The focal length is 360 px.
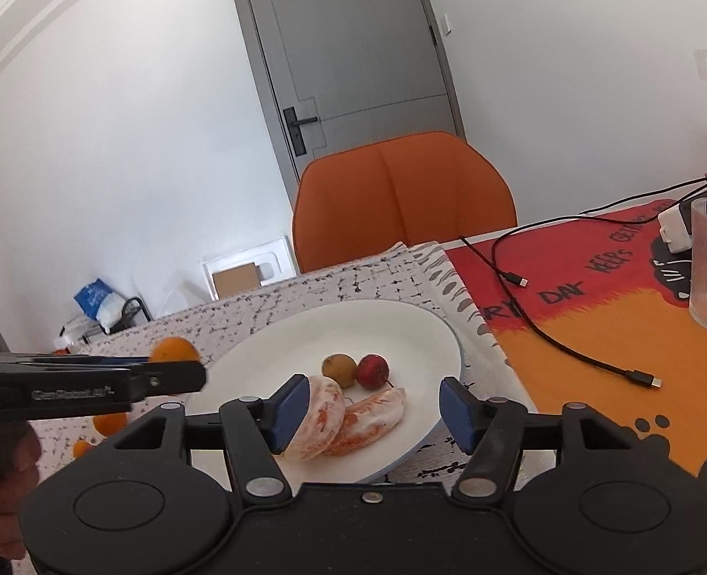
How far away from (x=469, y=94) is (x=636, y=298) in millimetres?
1392

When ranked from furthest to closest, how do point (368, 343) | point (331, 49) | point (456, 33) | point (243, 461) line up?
point (331, 49) → point (456, 33) → point (368, 343) → point (243, 461)

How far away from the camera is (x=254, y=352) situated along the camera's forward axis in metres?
0.309

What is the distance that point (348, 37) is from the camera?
1.385 metres

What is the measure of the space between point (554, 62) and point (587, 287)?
0.763m

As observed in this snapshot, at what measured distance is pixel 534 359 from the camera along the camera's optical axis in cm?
25.1

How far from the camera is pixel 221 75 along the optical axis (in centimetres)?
142.8

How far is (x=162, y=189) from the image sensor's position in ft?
5.320

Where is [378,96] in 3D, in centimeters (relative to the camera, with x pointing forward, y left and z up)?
(150.6, -10.7, 88.2)

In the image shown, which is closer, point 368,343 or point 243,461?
point 243,461

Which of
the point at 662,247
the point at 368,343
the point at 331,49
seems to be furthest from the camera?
the point at 331,49

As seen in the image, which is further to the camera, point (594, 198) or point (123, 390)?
point (594, 198)

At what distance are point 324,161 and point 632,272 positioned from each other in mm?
644

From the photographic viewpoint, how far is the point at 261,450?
2.69 inches

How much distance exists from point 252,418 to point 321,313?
24.3cm

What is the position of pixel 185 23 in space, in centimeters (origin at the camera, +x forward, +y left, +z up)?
(129.1, 85.0, 130.6)

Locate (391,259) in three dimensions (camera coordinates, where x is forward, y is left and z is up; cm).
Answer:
(49.4, -5.2, 3.9)

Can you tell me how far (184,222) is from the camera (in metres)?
1.695

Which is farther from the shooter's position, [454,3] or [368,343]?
[454,3]

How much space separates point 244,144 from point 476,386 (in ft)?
5.401

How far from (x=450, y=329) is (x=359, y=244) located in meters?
0.528

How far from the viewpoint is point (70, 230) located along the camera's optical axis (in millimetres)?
1645

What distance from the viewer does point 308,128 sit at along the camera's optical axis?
1550 mm
